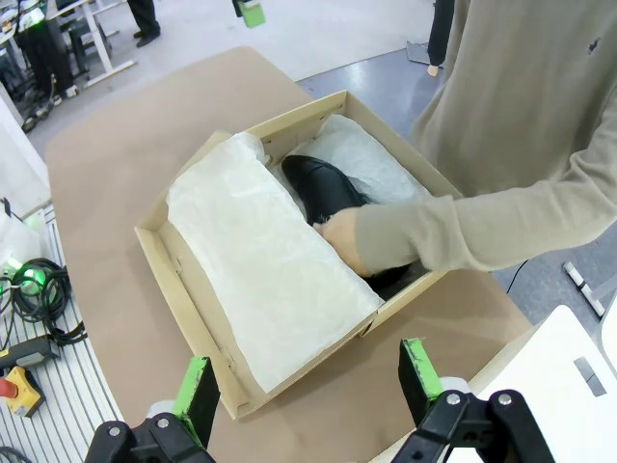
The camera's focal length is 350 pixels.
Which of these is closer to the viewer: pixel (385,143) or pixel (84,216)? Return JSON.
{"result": "pixel (385,143)"}
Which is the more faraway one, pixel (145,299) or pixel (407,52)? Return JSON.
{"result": "pixel (407,52)"}
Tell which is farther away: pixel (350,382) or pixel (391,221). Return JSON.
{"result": "pixel (350,382)"}
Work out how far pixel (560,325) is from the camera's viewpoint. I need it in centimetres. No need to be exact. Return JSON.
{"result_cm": 32}
